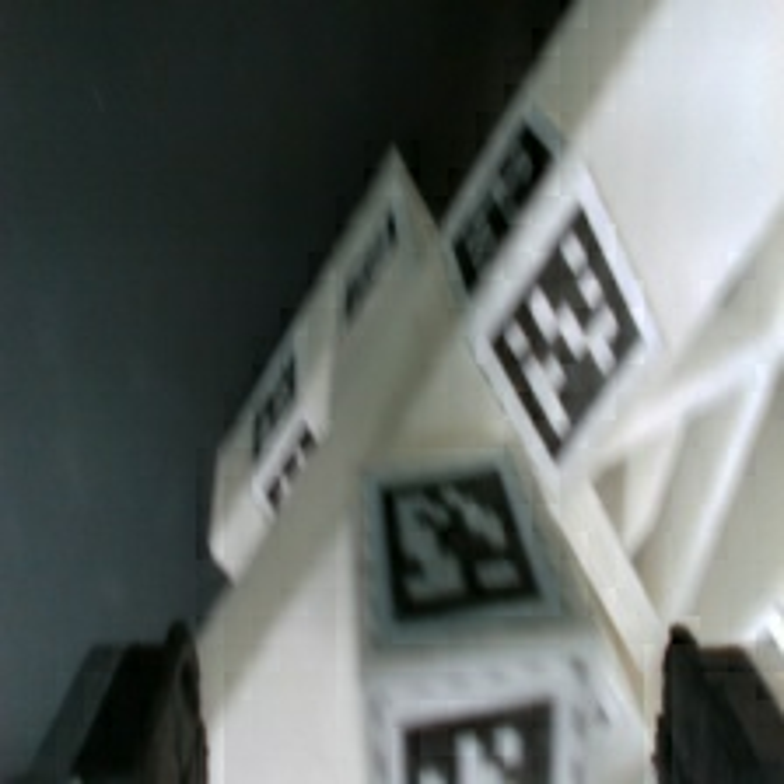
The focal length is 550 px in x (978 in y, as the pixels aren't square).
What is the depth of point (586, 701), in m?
0.07
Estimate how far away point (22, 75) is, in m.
0.17
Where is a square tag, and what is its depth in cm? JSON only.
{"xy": [456, 544], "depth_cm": 8.0}
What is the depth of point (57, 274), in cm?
18.7
